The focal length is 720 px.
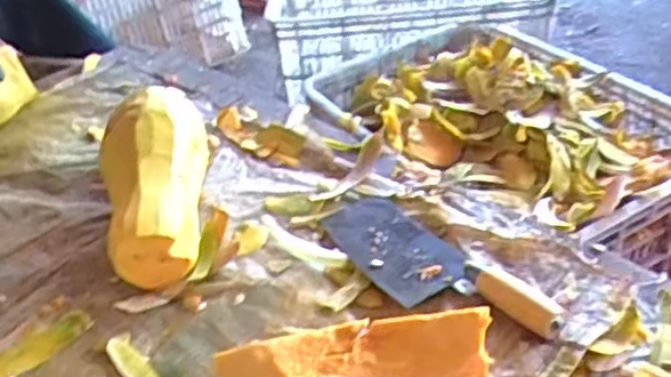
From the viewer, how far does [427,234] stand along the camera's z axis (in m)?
0.722

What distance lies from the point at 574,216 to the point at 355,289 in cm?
25.8

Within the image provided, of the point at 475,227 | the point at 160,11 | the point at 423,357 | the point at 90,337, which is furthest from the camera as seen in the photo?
the point at 160,11

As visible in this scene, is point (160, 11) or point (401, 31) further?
point (160, 11)

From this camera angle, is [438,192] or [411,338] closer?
[411,338]

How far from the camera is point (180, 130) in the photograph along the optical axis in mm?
793

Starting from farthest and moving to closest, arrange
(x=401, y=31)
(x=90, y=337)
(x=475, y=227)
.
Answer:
(x=401, y=31) → (x=475, y=227) → (x=90, y=337)

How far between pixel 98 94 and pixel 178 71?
122 mm

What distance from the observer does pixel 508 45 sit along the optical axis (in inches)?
41.99

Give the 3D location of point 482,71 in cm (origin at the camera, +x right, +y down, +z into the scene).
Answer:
(20.1, -16.1, 98.2)

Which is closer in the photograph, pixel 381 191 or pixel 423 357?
pixel 423 357

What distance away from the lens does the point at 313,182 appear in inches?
32.91

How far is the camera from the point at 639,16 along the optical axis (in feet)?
5.633

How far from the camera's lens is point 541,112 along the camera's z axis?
91.3 centimetres

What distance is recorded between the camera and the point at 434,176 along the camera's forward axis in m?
0.832

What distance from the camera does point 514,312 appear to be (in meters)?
0.612

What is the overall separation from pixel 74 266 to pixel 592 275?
515 millimetres

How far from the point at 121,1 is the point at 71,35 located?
1.055 feet

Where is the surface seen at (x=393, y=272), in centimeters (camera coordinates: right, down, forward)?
(5.5, 8.0, 68.6)

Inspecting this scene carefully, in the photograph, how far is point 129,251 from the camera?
674 millimetres

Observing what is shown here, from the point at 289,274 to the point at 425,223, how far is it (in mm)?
152

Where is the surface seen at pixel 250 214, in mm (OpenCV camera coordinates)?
(-94, 28, 790)

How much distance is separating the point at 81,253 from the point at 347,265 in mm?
286
